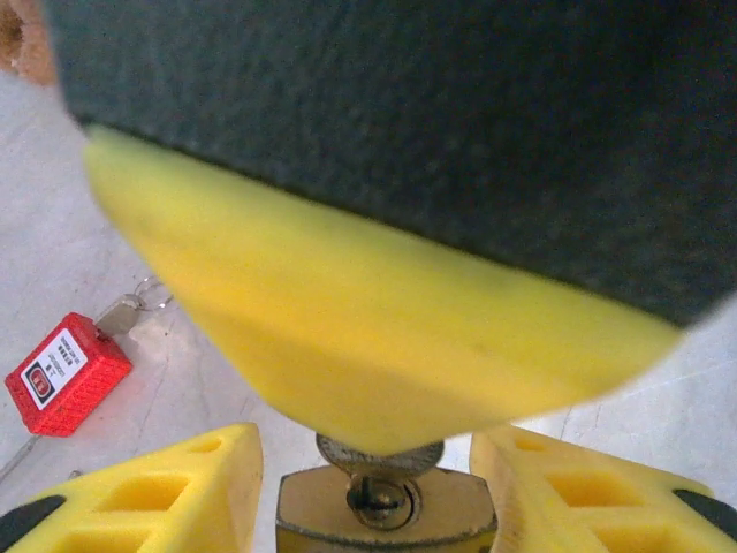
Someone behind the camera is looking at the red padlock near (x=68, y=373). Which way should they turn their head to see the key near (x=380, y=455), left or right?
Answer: right
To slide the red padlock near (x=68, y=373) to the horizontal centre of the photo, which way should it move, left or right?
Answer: right
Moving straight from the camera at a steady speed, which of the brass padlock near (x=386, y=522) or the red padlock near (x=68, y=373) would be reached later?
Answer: the red padlock
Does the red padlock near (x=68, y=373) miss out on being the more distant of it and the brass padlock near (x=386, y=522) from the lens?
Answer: no
